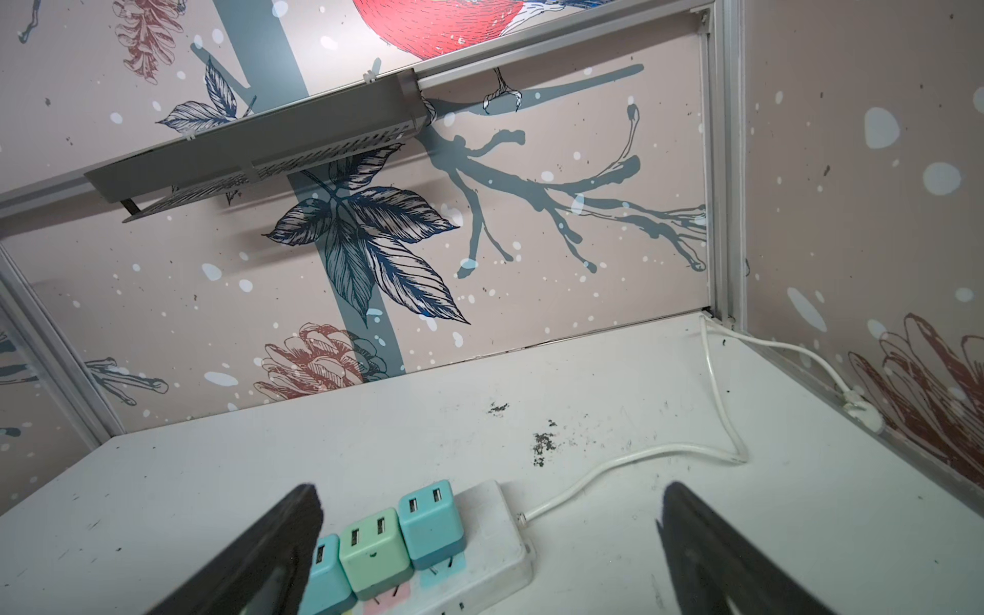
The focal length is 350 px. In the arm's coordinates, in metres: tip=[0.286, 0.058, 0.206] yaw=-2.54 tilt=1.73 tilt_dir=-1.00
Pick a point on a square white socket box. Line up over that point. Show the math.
Square white socket box: pixel (487, 573)
Going straight down, the gripper lands: below the image
Offset right in the image ≈ -0.040 m
Offset up in the image ≈ 0.105 m
Image right, in the arm's axes = (cos(yaw), sin(yaw)) = (cos(-2.54), sin(-2.54)) = (-0.824, -0.566)
Image up, in the arm's axes = (-sin(yaw), cos(yaw)) = (0.566, -0.824)
Move = offset right * image right + offset up * image up = -0.040 * (-0.824, -0.566) + 0.105 * (0.566, -0.824) = (0.092, -0.064) m
New position = tip + move = (0.286, 0.058) + (0.092, -0.064) = (0.378, -0.006) m
Length of the move = sqrt(0.092^2 + (-0.064)^2) = 0.112 m
Lined up already (within 0.02 m)? 0.112 >= 0.02, so no
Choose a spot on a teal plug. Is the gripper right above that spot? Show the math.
Teal plug: pixel (432, 528)
Going straight down, the gripper lands: below the image
Offset right in the image ≈ -0.072 m
Offset up in the image ≈ 0.116 m
Image right, in the arm's axes = (cos(yaw), sin(yaw)) = (cos(-2.54), sin(-2.54)) = (-0.824, -0.566)
Image up, in the arm's axes = (-sin(yaw), cos(yaw)) = (0.566, -0.824)
Move = offset right * image right + offset up * image up = -0.072 * (-0.824, -0.566) + 0.116 * (0.566, -0.824) = (0.125, -0.055) m
New position = tip + move = (0.286, 0.058) + (0.125, -0.055) = (0.411, 0.003) m
Length of the move = sqrt(0.125^2 + (-0.055)^2) = 0.137 m
Lined up (within 0.02 m)? 0.137 >= 0.02, so no
